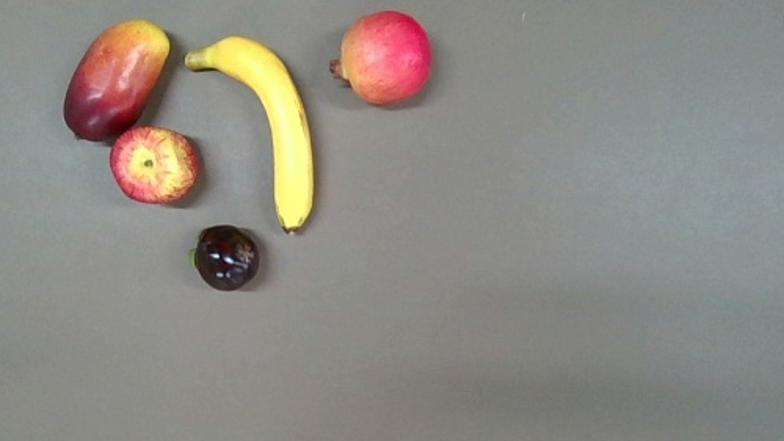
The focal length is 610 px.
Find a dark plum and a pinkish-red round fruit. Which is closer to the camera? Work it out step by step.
Dark plum: pixel (229, 258), depth: about 55.6 cm
Pinkish-red round fruit: pixel (384, 57), depth: about 50.1 cm
Comparison: 50.1 < 55.6
Closer to the camera: pinkish-red round fruit
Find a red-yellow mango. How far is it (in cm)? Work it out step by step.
Location: (115, 77)
Edges: (85, 138), (144, 20)
Size in pixels = sqrt((144 - 85)^2 + (138 - 20)^2) = 132 px
Physical size: about 11.7 cm
Depth = focal length * physical size / size in pixels = 610 * 11.7 / 132 = 54.1 cm
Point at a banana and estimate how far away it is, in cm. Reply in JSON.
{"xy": [276, 116], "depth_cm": 54.3}
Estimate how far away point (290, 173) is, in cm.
55.2
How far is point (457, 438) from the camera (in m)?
0.620
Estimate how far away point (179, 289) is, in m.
0.613
